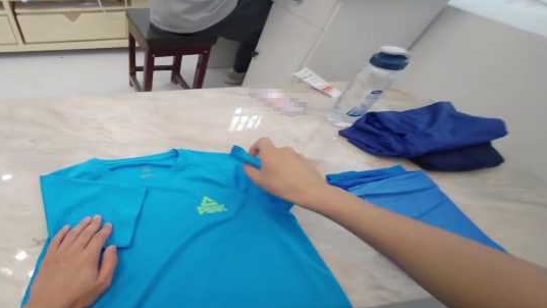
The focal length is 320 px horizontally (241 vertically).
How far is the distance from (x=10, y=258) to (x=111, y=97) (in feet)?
1.805

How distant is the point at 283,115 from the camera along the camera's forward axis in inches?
33.53

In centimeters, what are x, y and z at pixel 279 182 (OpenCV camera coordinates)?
(0.4, 5.0, 45.4)

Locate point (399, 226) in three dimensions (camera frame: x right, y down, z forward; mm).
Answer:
(115, 96, 375)

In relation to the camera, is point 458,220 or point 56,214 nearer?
point 56,214

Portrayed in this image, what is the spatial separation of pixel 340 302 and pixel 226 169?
32.4 centimetres

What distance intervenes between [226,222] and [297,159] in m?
0.178

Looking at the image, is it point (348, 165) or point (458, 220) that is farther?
point (348, 165)

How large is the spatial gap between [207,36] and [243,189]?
0.920m

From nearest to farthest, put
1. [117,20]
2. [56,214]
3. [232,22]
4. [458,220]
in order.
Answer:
1. [56,214]
2. [458,220]
3. [232,22]
4. [117,20]

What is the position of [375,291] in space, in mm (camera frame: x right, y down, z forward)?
(136, 261, 524)

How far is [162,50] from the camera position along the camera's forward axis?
1346mm

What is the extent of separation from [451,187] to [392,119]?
0.219 m

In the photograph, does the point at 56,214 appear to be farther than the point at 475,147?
No

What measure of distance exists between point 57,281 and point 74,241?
0.242 feet

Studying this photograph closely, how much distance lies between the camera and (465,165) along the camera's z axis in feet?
2.779

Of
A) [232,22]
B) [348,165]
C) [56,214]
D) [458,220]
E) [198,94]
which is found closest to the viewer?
[56,214]

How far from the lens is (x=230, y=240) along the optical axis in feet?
1.633

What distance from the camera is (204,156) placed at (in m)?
0.638

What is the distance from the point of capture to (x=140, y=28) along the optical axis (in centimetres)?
117.1

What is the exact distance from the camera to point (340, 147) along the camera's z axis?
2.702ft

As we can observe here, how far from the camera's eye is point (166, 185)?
55.4 centimetres

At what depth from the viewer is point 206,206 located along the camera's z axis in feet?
1.784
